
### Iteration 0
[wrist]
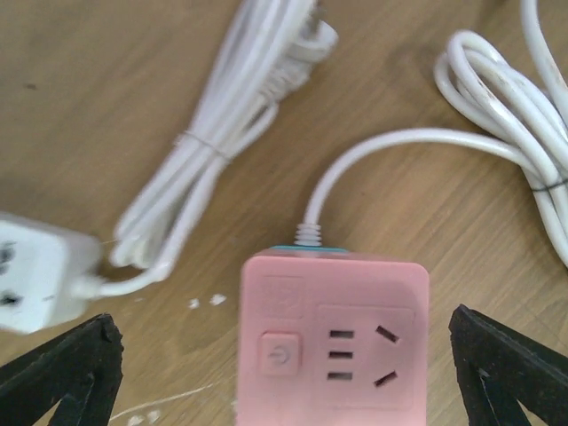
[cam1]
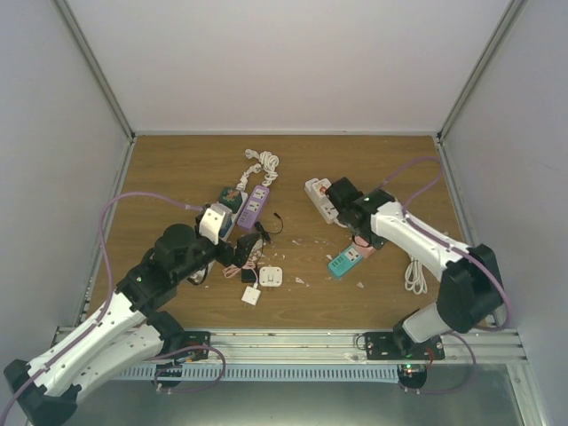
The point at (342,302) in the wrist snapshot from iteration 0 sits 0.11 m from the camera.
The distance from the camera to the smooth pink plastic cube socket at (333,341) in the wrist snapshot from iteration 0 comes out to 0.11 m.

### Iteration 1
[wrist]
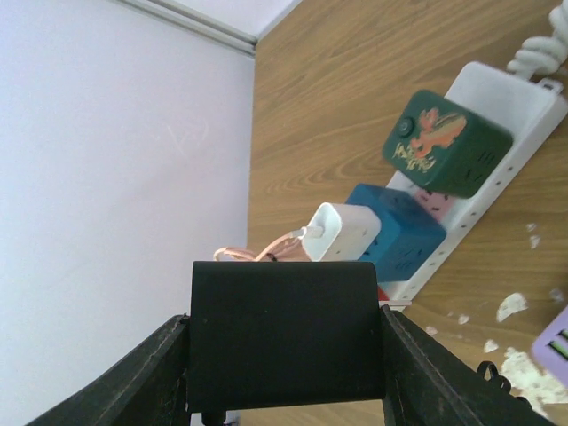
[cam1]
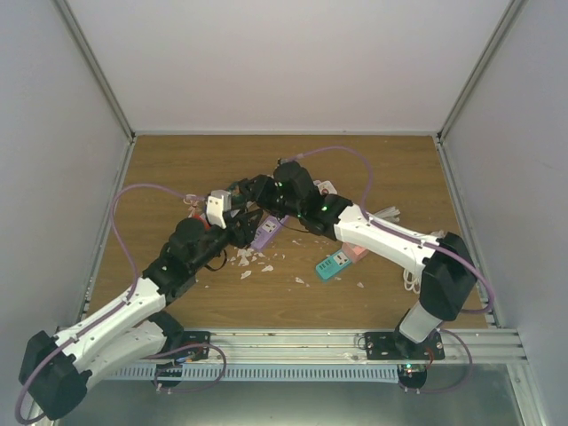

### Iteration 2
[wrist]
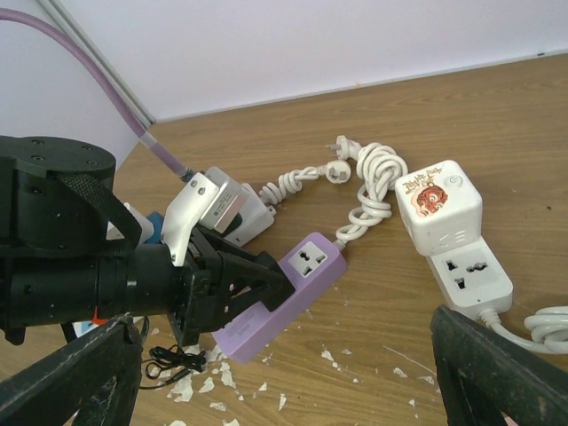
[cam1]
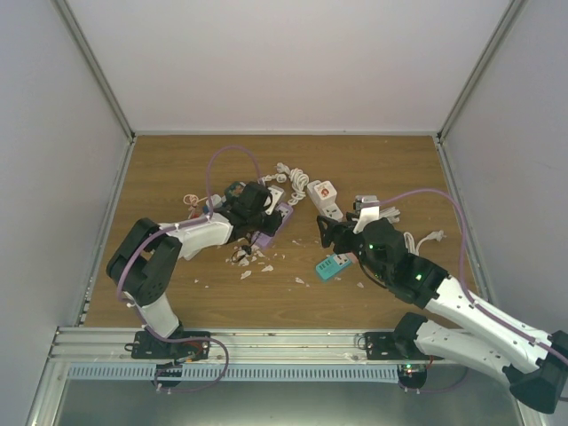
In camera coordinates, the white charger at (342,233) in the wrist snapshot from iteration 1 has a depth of 0.24 m.
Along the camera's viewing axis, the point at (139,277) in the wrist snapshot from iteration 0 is 0.18 m out.
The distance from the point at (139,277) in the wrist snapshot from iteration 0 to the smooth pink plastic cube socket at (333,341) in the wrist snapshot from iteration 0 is 0.12 m.
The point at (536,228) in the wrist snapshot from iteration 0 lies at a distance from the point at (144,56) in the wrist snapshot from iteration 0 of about 0.25 m.
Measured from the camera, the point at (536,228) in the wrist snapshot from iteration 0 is 0.20 m away.
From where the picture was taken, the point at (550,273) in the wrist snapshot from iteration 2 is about 0.30 m away.
